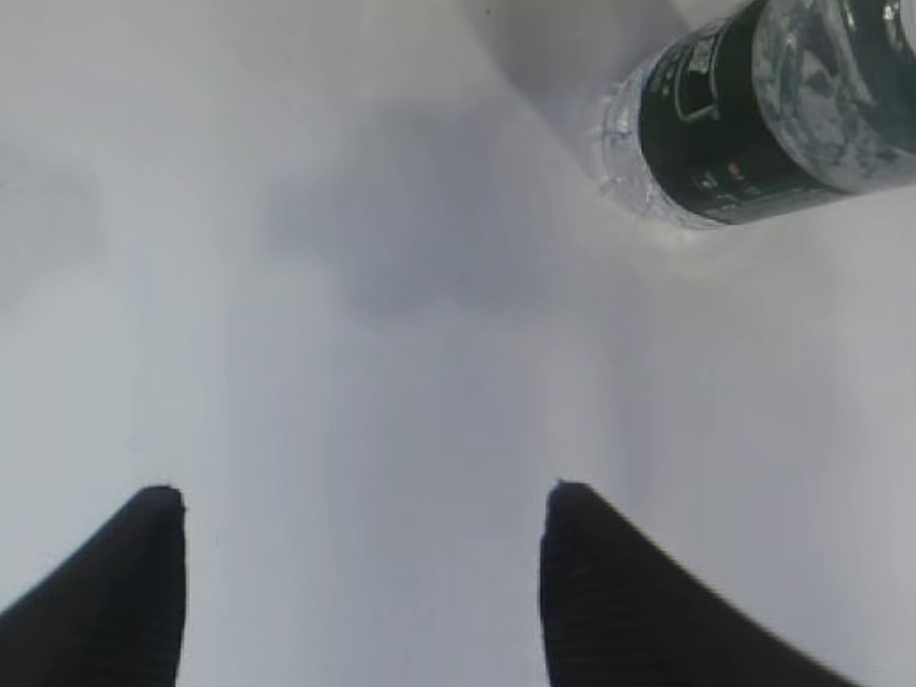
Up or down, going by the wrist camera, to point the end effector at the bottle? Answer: up
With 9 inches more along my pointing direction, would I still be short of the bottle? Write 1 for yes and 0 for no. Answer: 0
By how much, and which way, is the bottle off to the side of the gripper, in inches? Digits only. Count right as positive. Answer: 3.6
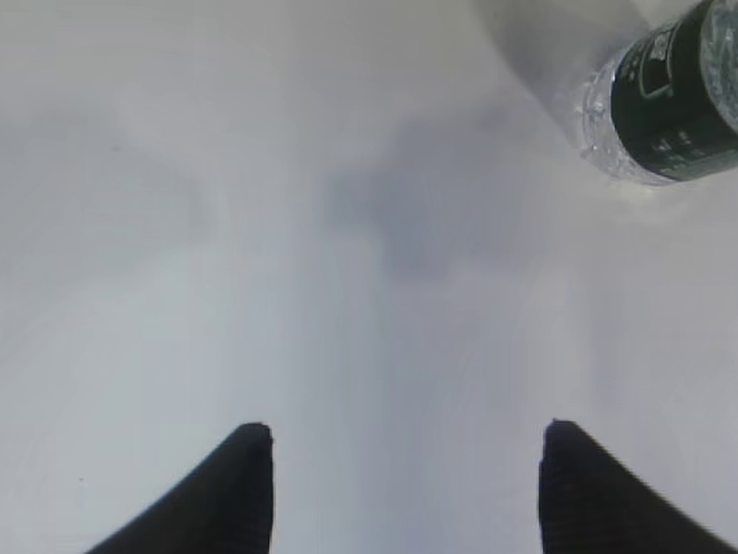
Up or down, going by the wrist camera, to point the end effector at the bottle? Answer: up
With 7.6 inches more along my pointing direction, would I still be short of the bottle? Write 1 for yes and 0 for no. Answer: 0
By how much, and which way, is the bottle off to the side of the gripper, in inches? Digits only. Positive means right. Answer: 3.5
